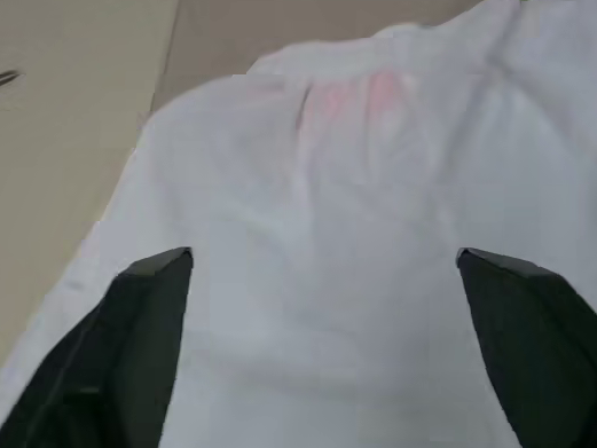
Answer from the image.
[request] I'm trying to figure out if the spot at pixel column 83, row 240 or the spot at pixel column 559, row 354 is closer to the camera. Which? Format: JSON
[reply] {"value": "spot at pixel column 559, row 354"}
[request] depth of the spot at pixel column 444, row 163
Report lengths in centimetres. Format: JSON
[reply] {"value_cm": 25.8}
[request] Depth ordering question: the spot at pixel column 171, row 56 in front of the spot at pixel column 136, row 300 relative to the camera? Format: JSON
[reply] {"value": false}
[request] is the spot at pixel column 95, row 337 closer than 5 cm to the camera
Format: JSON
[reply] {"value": false}
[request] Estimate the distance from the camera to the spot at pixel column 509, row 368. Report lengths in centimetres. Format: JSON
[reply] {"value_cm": 8.3}
